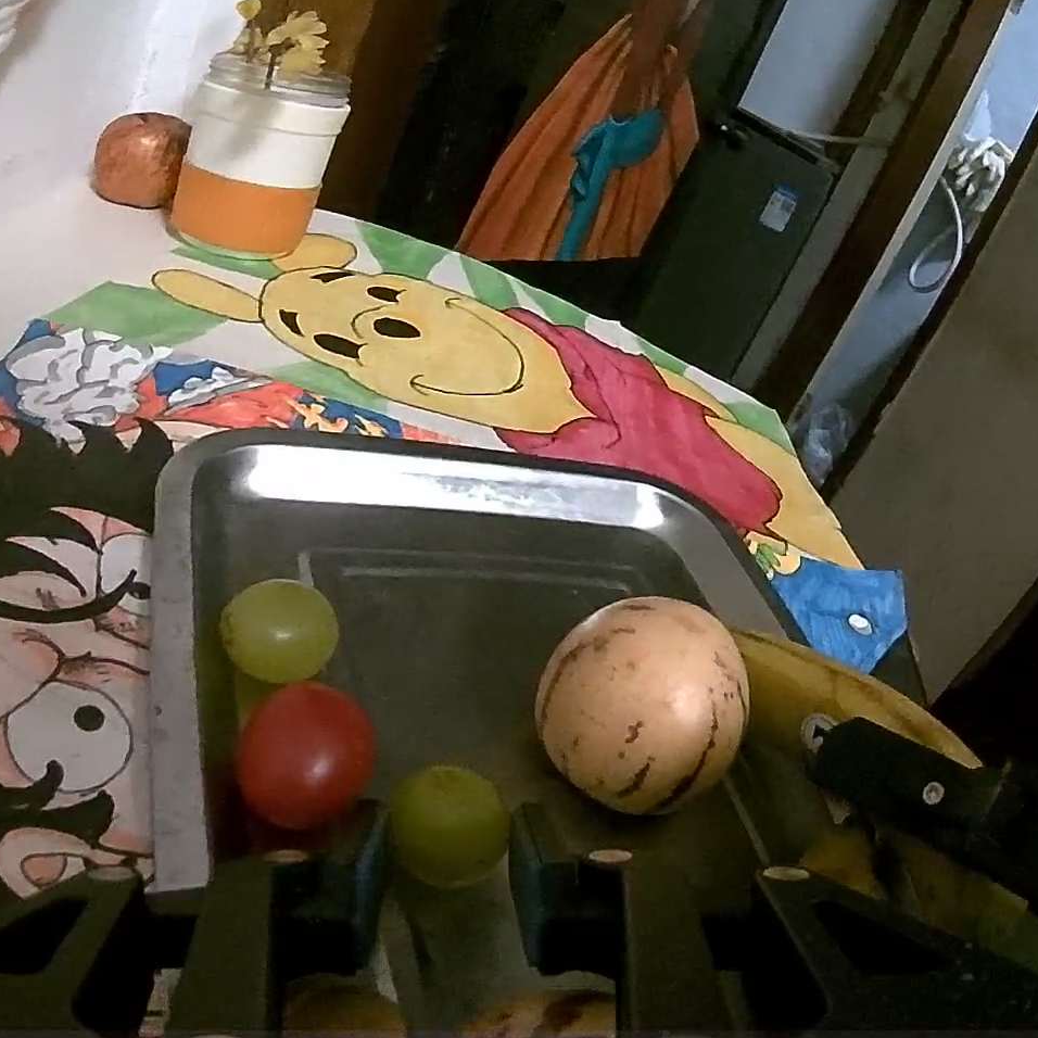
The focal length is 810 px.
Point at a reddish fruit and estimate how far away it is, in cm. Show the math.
Pixel: (306, 749)
Edges: (266, 821), (342, 694)
Size in the image = √((342 - 266)² + (821 - 694)²) = 148 px
Real size ≈ 3.1 cm
Depth = focal length · real size / size in the image = 810 · 3.1 / 148 = 17.0 cm
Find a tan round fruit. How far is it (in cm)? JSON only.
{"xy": [644, 696], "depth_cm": 17.6}
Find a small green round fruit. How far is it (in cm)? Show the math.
Pixel: (444, 813)
Edges: (450, 766), (450, 887)
Size in the image = 887 - 766 = 121 px
Real size ≈ 2.4 cm
Depth = focal length · real size / size in the image = 810 · 2.4 / 121 = 16.1 cm
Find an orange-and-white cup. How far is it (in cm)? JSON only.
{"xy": [257, 156], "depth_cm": 35.3}
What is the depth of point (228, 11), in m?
0.390
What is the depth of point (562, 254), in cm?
99.1
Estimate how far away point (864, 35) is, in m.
1.570
